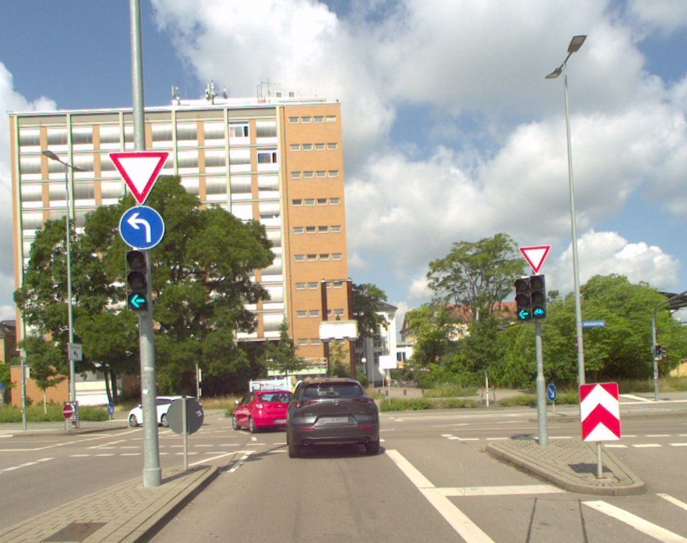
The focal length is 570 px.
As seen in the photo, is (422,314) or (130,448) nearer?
(130,448)

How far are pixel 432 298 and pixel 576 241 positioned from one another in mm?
46646

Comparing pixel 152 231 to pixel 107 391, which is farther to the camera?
pixel 107 391

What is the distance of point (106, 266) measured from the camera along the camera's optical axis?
178ft

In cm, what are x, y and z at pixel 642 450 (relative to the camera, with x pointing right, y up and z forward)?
(534, -317, 1002)

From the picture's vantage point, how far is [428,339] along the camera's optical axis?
230 feet

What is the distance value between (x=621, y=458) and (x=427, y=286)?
5394 centimetres

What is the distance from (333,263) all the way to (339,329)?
950 inches

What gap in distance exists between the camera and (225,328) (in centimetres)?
4741

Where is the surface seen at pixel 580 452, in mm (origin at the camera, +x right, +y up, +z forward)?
(3996, -3022, 9396)

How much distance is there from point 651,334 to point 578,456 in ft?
103

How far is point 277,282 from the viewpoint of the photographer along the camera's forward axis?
7426cm

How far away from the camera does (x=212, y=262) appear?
152 feet

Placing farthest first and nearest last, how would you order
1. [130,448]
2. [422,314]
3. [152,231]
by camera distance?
1. [422,314]
2. [130,448]
3. [152,231]

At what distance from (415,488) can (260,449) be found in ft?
19.0

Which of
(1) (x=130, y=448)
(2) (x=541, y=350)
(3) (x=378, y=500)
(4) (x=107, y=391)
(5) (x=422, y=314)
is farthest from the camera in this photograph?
(5) (x=422, y=314)

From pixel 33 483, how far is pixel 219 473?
314 cm

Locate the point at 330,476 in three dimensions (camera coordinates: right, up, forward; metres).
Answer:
(-0.22, -3.10, 8.35)

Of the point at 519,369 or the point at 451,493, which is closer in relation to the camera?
the point at 451,493

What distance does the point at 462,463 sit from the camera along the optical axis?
367 inches

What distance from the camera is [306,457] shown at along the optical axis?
10.5 m

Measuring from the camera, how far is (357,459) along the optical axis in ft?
33.1

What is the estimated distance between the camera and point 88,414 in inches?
1474
